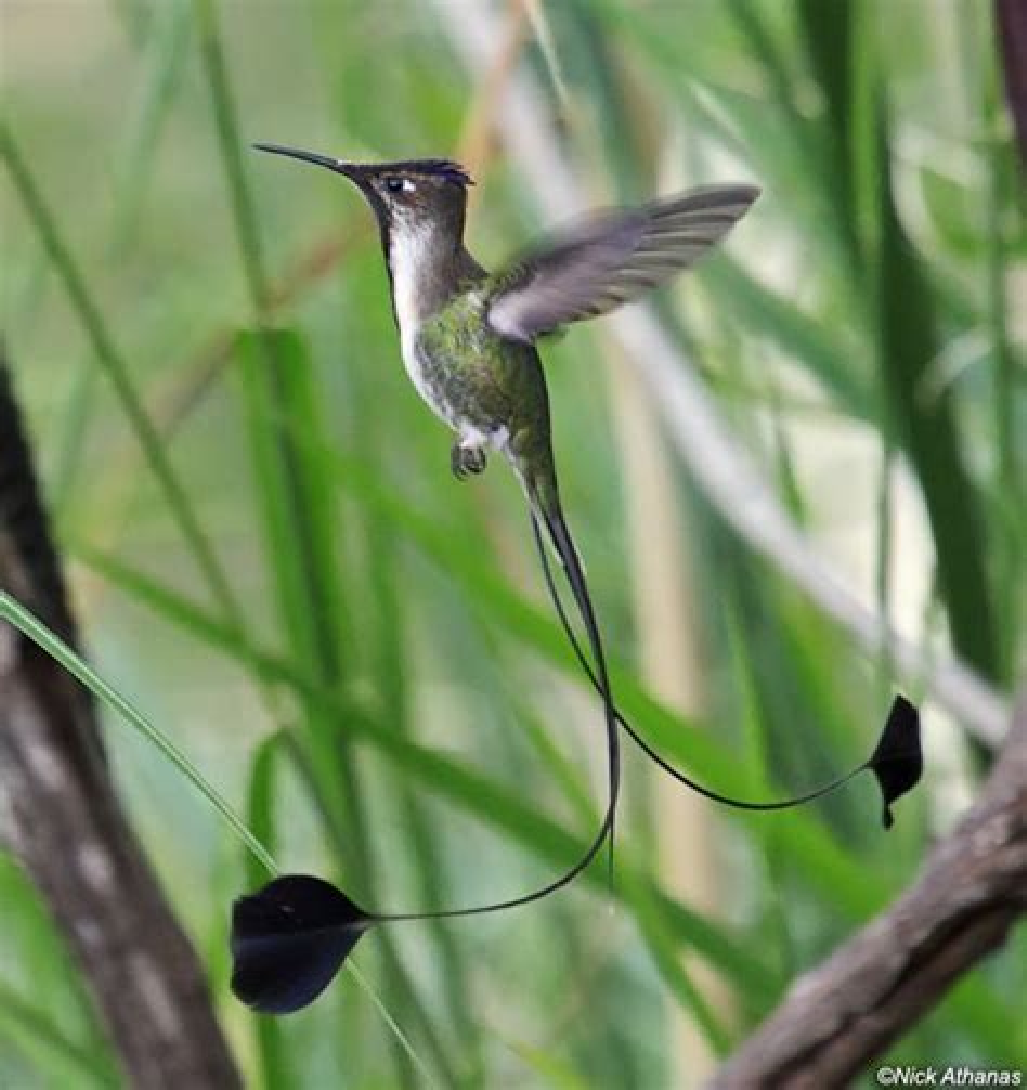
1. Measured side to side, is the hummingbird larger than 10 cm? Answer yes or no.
No
